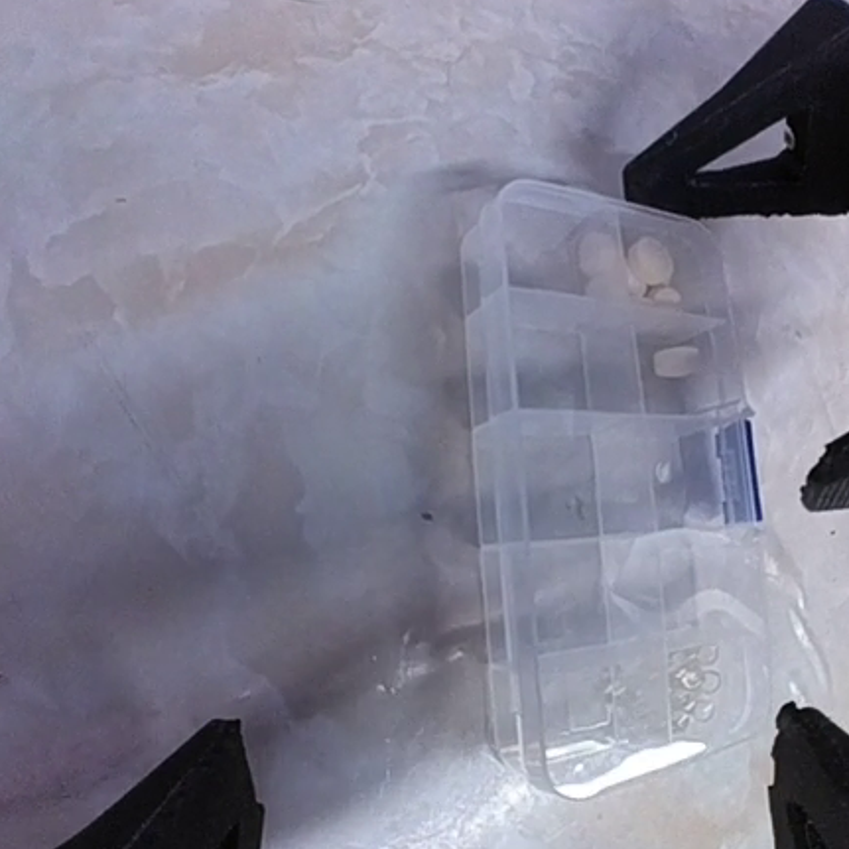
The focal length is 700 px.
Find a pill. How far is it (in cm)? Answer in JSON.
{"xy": [649, 259], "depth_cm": 16.9}
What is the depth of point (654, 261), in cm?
16.9
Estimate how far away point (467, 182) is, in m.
0.163
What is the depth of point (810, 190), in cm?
18.0
